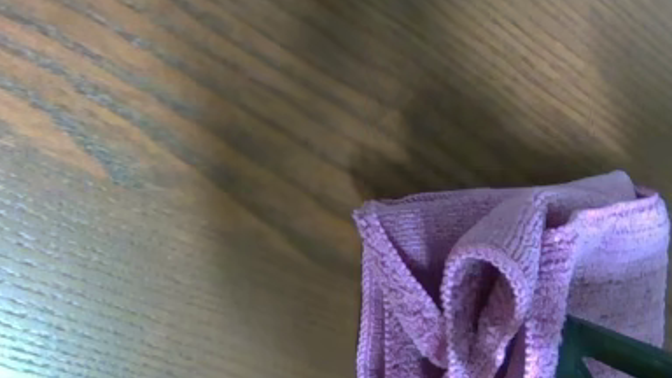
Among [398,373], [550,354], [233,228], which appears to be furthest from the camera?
[233,228]

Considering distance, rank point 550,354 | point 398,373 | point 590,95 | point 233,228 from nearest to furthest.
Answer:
point 550,354, point 398,373, point 233,228, point 590,95

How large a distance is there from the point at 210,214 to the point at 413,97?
3.76 inches

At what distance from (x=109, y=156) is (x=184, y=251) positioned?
4.1cm

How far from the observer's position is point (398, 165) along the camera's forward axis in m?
0.235

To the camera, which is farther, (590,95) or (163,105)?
(590,95)

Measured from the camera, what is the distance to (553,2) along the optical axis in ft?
0.866

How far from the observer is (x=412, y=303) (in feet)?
0.578

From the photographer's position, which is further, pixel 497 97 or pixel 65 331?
pixel 497 97

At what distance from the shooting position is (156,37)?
0.204 meters

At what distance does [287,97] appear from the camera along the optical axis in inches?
8.65

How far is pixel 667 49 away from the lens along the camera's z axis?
290 mm

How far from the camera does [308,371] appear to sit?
22.2 centimetres

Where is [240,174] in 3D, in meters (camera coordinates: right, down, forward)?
(-0.035, -0.005, 0.213)

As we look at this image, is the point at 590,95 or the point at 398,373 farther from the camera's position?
the point at 590,95

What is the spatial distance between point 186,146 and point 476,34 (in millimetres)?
133

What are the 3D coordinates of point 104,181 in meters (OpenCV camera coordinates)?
(-0.078, -0.002, 0.197)

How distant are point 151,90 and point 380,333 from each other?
11.6 centimetres

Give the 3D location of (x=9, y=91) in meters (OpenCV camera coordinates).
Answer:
(-0.103, -0.030, 0.188)

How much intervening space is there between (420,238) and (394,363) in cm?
4.6

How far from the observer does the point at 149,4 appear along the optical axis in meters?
0.203

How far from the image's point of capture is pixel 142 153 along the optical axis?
0.202 m

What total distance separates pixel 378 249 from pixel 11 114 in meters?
0.125
